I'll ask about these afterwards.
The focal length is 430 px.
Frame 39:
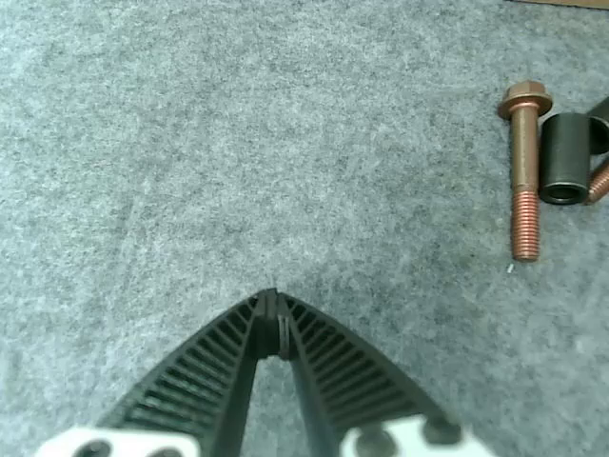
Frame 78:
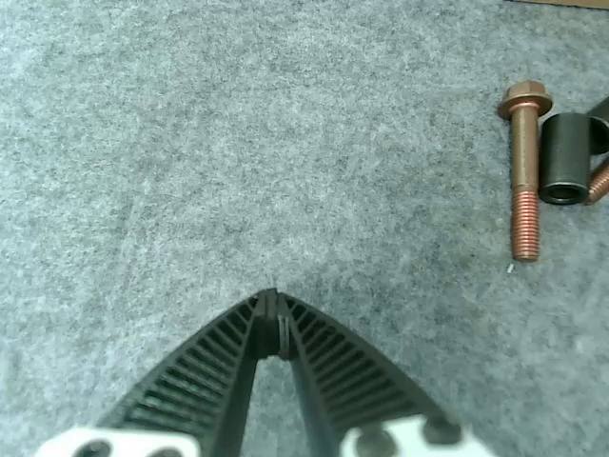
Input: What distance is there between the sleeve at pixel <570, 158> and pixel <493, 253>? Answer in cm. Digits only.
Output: 4.7
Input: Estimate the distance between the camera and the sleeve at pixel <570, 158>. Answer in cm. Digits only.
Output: 16.9
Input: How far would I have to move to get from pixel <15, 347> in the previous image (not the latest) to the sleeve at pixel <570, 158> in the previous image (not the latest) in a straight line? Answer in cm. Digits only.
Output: 21.8
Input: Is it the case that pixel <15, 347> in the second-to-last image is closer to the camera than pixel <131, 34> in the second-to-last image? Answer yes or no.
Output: Yes
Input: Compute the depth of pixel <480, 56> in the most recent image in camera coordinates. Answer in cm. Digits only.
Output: 20.2
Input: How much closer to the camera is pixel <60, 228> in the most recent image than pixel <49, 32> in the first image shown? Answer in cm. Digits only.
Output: 2.9
